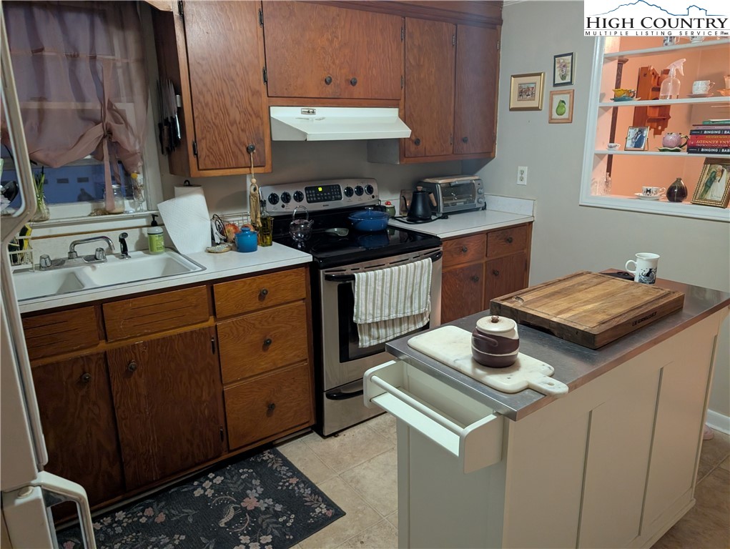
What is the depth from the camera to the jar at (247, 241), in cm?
237.6
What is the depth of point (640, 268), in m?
1.780
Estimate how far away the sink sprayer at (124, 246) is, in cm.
227.0
